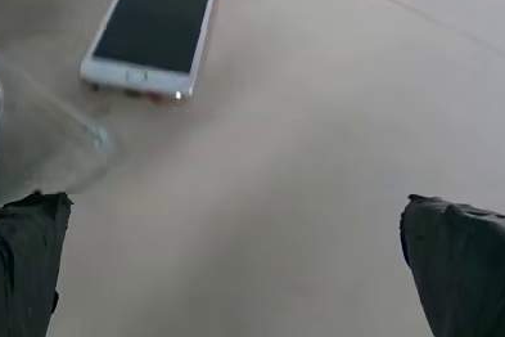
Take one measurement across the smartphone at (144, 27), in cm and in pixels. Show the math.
Real size ≈ 5.3 cm
Opposite edges: (105, 19), (204, 41)
Size in pixels = sqrt((204 - 105)^2 + (41 - 19)^2) = 101 px
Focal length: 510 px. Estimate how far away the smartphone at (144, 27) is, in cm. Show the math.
Depth = focal length * real size / size in pixels = 510 * 5.3 / 101 = 26.8 cm
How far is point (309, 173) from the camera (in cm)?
20.9
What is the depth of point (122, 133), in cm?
22.0
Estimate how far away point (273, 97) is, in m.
0.238
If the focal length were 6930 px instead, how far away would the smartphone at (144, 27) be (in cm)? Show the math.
Depth = focal length * real size / size in pixels = 6930 * 5.3 / 101 = 363.7 cm
